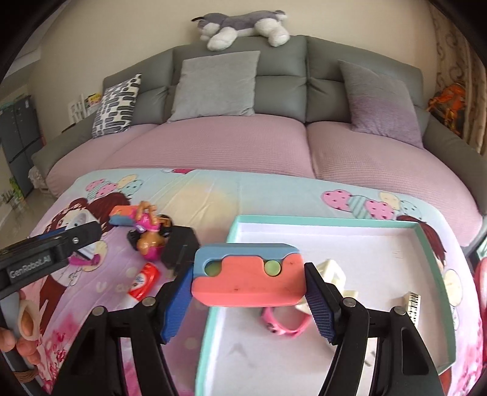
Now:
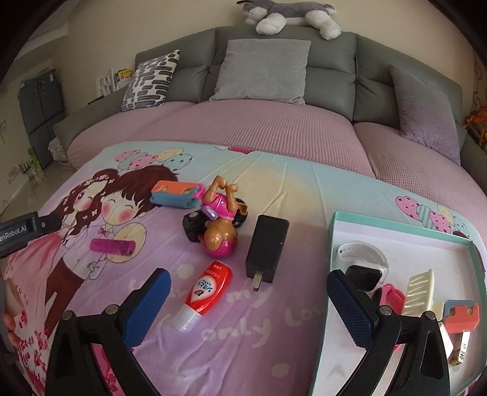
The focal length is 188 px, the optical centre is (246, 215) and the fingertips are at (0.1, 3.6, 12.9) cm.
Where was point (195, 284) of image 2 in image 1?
[134, 279]
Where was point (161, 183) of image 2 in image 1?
[116, 208]
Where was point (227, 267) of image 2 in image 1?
[154, 266]
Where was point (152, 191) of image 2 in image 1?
[109, 215]
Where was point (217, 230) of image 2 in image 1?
[145, 240]
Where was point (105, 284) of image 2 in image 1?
[80, 288]
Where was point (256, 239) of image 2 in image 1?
[167, 243]
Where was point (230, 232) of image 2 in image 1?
[157, 240]
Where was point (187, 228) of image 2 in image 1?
[131, 240]
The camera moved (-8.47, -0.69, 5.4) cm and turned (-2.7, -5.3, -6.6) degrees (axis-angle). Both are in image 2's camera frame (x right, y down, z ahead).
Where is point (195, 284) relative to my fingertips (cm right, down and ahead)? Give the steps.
In image 1: (134, 279)
Lens distortion: too large to triangulate
Estimated depth ≈ 15.6 cm
Right of the camera ≈ -4.6 cm
Down from the camera ≈ 6.2 cm
Offset = (right, down, depth) − fingertips = (-4.6, 6.2, 15.6) − (0.1, 3.6, 12.9) = (-4.7, 2.6, 2.7) cm
Would closing now pinch that exact spot? no
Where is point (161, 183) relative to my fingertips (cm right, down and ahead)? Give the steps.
In image 1: (116, 208)
Lens distortion: too large to triangulate
Estimated depth ≈ 25.0 cm
Right of the camera ≈ -12.5 cm
Down from the camera ≈ -4.6 cm
Offset = (right, down, depth) − fingertips = (-12.5, -4.6, 25.0) − (0.1, 3.6, 12.9) = (-12.6, -8.2, 12.1) cm
Would closing now pinch that exact spot? no
